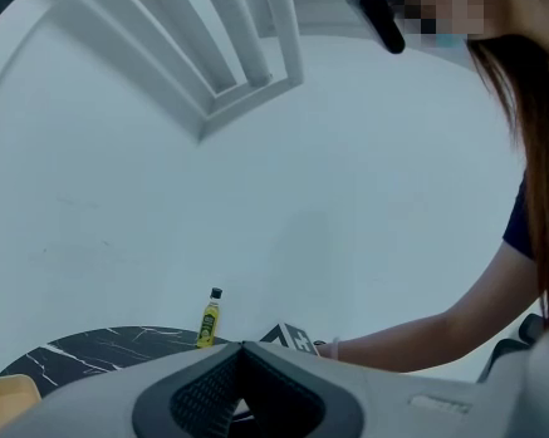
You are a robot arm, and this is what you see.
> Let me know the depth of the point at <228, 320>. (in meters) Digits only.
0.798
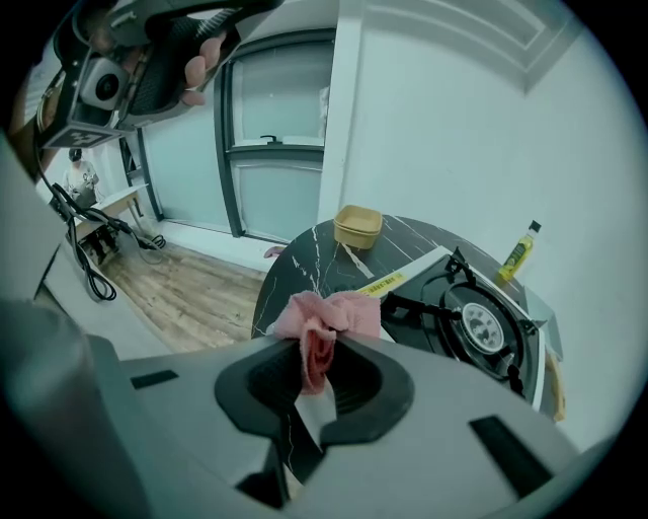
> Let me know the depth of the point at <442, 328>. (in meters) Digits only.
0.120
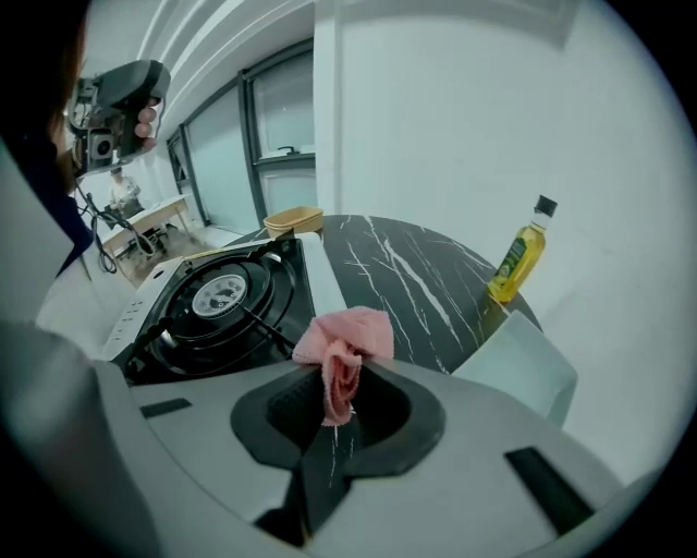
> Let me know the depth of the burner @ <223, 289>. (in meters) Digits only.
0.182
